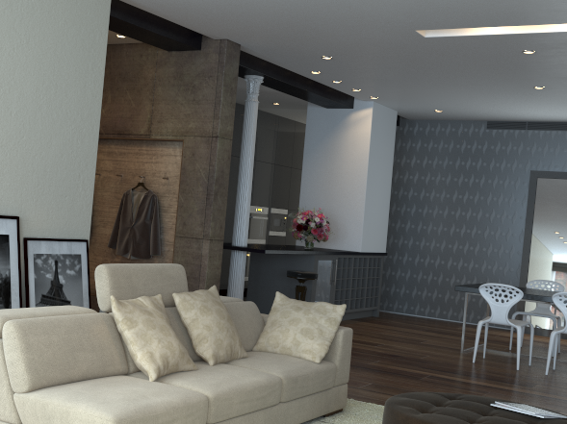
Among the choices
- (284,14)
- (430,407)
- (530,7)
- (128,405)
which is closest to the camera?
(128,405)

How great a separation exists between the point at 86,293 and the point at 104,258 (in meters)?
2.45

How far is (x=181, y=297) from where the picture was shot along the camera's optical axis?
5040 millimetres

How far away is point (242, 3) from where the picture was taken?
22.6 feet

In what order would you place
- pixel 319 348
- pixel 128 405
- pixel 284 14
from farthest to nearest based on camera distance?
pixel 284 14 > pixel 319 348 > pixel 128 405

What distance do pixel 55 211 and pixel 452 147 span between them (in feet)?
26.4

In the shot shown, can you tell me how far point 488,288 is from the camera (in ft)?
29.1

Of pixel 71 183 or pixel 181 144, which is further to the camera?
pixel 181 144

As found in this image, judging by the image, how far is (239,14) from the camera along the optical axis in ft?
23.9

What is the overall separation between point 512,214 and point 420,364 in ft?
16.0

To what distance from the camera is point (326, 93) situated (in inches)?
436

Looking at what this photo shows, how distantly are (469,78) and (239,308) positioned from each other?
490 centimetres

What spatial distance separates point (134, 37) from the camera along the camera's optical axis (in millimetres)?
8050

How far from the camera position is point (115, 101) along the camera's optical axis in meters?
8.91

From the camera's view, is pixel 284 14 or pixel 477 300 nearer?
pixel 284 14

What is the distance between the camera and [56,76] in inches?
245

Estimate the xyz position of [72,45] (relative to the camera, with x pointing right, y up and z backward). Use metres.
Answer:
(-1.60, 1.27, -6.37)

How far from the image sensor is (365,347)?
9.25 metres

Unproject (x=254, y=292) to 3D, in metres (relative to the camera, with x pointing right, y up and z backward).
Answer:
(-0.37, -1.03, -10.91)

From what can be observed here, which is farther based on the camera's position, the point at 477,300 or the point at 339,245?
the point at 477,300

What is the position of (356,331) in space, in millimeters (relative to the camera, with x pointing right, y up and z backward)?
(885, -1459, -10614)

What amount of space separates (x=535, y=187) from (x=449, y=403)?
8240 millimetres

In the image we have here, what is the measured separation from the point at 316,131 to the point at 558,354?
14.1 ft
